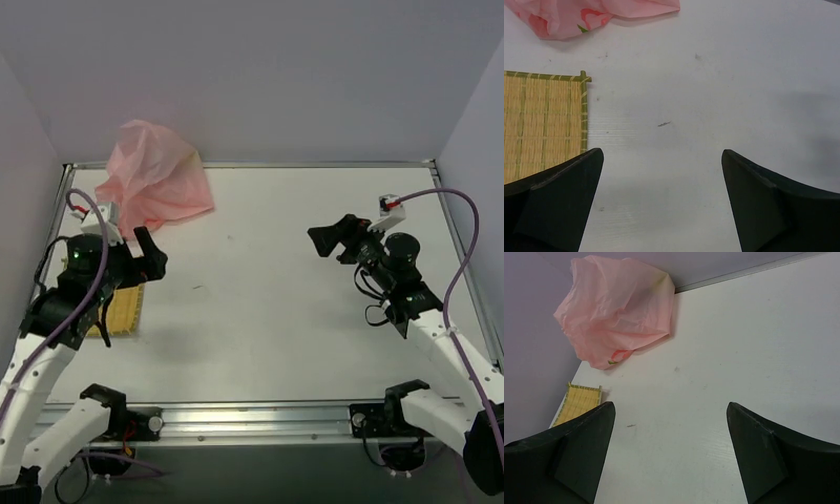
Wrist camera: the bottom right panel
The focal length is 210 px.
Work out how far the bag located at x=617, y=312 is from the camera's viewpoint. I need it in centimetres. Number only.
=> 53
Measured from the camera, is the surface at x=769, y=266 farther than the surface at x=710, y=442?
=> Yes
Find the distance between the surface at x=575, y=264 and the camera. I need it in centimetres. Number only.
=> 50
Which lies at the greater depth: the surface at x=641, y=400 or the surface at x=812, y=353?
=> surface at x=641, y=400
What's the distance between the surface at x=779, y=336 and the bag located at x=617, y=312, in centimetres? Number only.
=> 38
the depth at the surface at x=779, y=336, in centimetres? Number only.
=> 37
